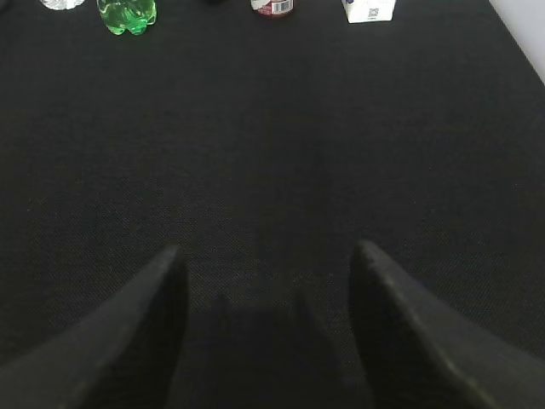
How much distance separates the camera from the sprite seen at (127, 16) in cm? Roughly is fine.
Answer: About 43 cm.
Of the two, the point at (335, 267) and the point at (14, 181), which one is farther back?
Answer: The point at (14, 181).
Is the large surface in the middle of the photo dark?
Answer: Yes, it's black.
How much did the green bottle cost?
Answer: The photo doesn't show what the green bottle cost, so I can't tell.
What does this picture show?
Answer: A mostly empty black surface with two blurry dark gripper fingers at the bottom, and the lower parts of a clear item, a green bottle, a can-like container and a white box along the top edge.
